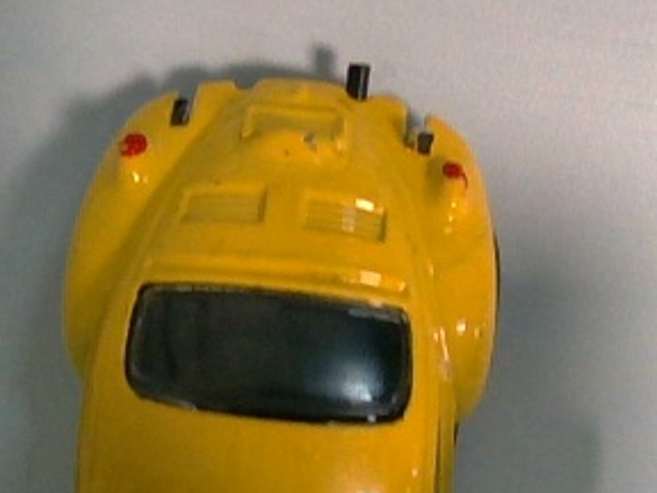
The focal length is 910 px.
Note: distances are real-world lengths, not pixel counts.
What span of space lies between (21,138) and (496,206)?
58 millimetres

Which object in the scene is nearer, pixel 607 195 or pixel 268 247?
pixel 268 247

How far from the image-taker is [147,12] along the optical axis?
10.7 cm

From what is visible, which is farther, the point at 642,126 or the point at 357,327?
the point at 642,126

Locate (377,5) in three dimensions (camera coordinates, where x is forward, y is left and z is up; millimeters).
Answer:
(106, -5, 26)

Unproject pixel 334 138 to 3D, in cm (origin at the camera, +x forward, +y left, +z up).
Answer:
(8.9, 0.0, 1.0)

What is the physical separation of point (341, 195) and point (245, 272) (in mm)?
12

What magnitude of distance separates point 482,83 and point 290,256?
3.8 cm

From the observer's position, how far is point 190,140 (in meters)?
0.092

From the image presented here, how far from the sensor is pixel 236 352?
0.079 m

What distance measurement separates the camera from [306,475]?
78 millimetres

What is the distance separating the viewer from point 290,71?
108mm

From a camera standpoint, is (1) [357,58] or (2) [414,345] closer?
(2) [414,345]

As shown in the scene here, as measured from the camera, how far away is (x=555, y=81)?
0.107 meters

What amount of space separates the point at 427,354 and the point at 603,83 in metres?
0.043

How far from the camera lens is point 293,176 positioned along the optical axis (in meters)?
0.086

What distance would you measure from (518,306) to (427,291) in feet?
0.108

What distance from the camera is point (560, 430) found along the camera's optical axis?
118 millimetres

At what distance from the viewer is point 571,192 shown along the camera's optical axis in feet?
0.363

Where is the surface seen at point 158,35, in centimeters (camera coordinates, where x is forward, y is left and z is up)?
(10.8, 2.0, 2.4)

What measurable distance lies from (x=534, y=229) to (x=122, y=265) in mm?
51
